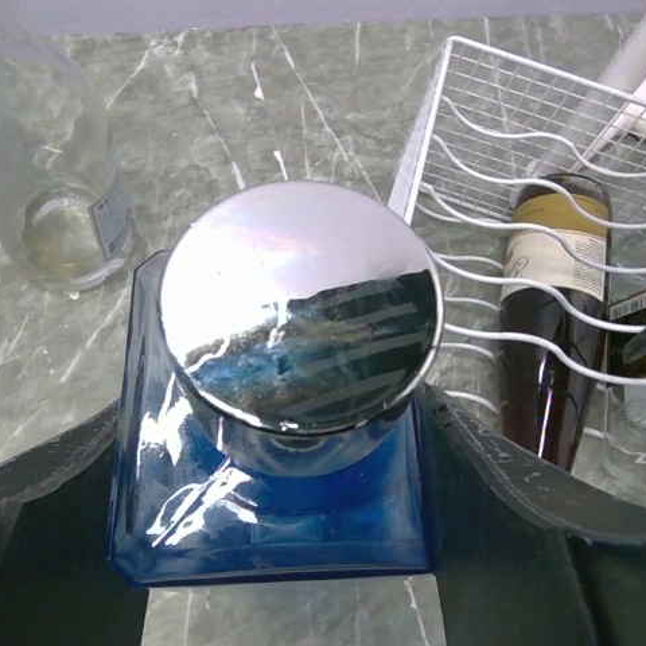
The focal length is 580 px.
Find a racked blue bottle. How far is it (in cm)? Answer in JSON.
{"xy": [287, 315], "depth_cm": 8.0}
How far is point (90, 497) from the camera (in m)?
0.090
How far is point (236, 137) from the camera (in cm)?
50.8
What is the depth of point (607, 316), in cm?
40.8
